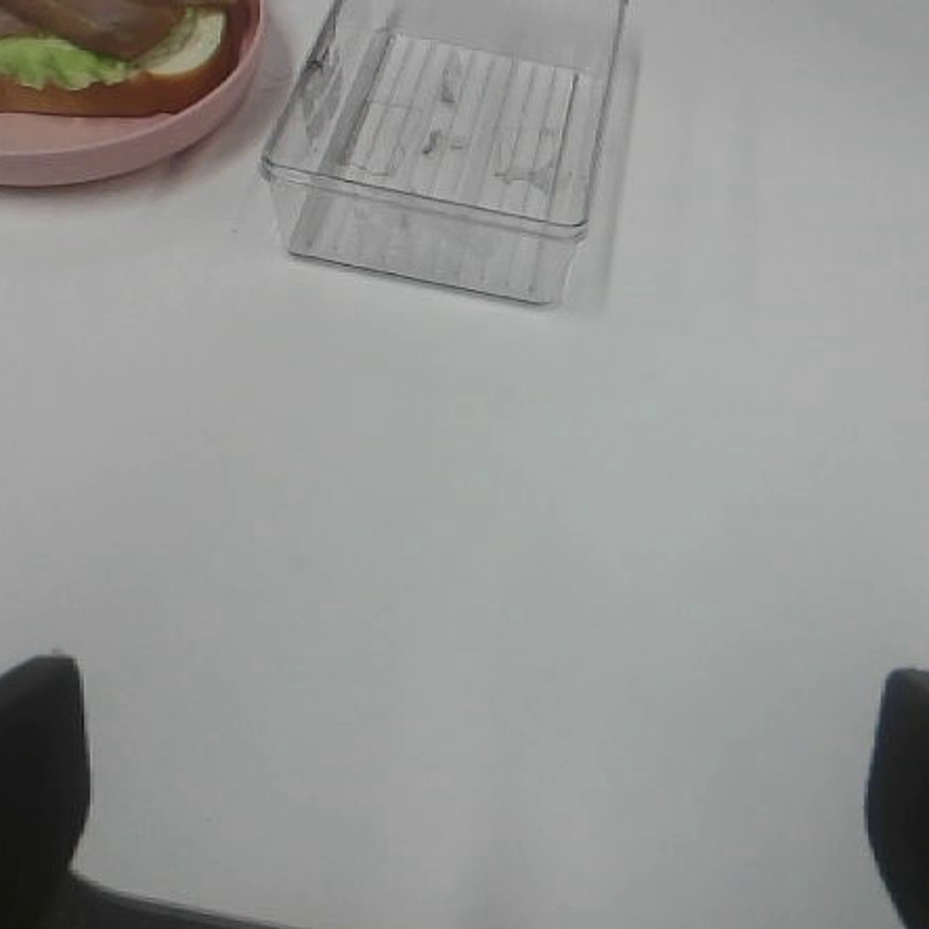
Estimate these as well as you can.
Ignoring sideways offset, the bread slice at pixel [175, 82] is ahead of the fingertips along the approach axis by 15.8in.
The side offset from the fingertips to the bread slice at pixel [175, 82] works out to 5.2in to the left.
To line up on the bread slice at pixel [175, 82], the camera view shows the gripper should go up.
